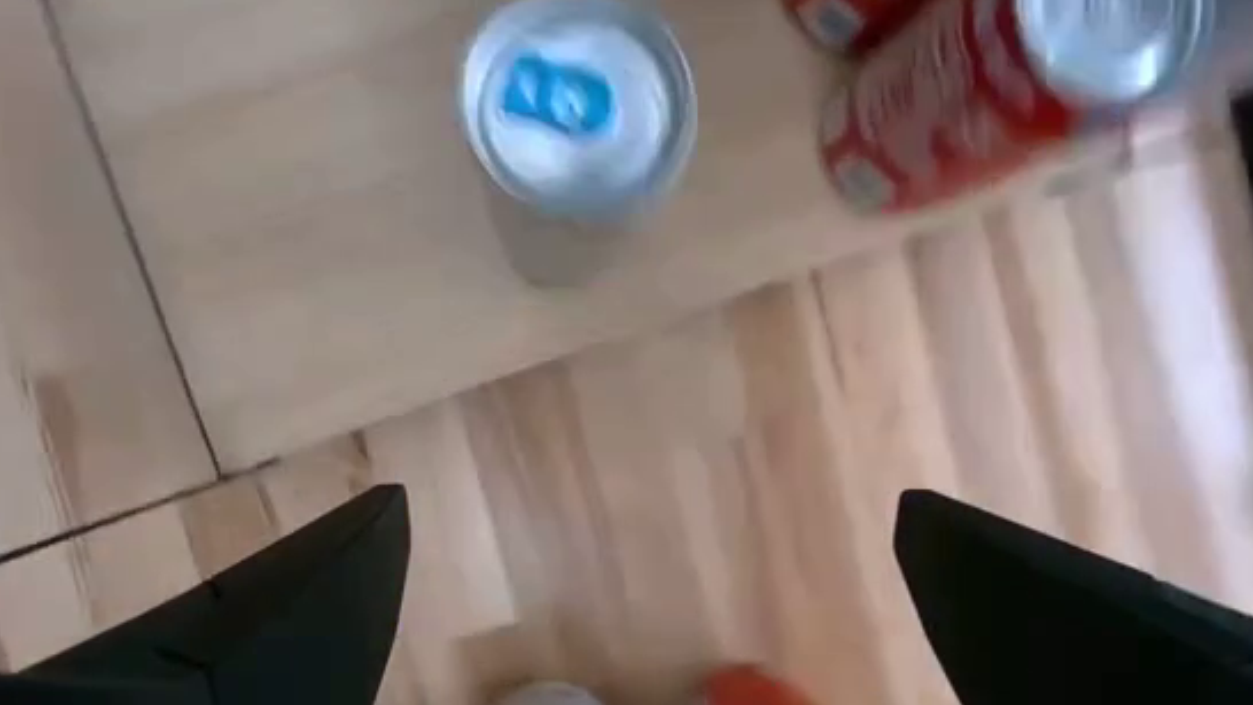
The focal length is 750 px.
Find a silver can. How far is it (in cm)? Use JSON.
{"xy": [574, 76], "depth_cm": 16.5}
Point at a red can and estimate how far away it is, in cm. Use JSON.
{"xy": [1029, 56], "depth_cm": 18.8}
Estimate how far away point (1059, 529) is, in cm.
36.9
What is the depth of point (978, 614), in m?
0.087
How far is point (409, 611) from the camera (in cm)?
34.1
